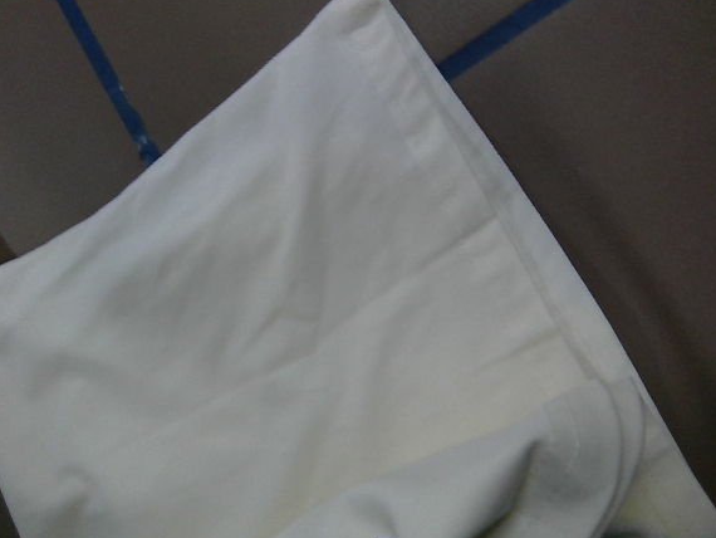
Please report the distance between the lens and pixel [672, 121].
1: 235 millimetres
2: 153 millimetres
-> 1
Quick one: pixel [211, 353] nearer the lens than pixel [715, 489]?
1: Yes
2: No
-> 2
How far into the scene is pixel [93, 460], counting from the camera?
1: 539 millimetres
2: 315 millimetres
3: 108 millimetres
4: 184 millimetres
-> 2
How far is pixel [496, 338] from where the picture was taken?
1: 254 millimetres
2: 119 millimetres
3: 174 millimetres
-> 1
